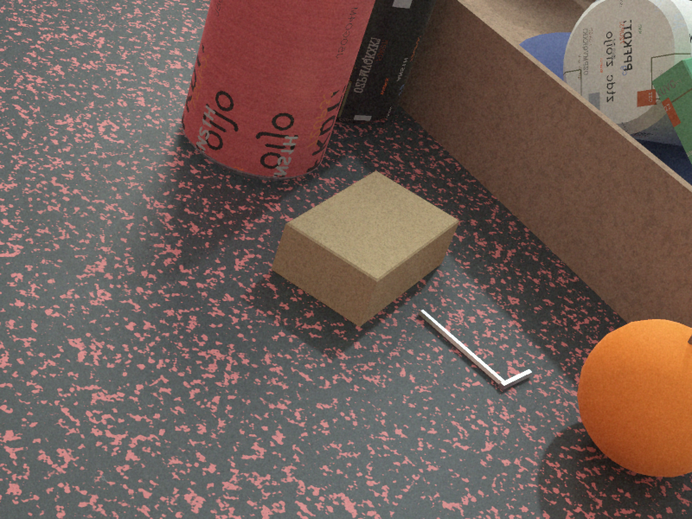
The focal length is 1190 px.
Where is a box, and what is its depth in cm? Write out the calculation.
Location: (364, 246)
Edge pixels: (310, 209), (418, 280)
Size in the image = √((418 − 310)² + (280 − 209)²) = 129 px
Real size ≈ 6.1 cm
Depth = focal length × real size ÷ size in the image = 1190 × 6.1 ÷ 129 = 56.3 cm
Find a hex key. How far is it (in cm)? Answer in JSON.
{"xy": [471, 355], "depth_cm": 51.3}
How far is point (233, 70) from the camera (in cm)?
55.0
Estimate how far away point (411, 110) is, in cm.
68.5
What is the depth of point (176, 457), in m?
0.420
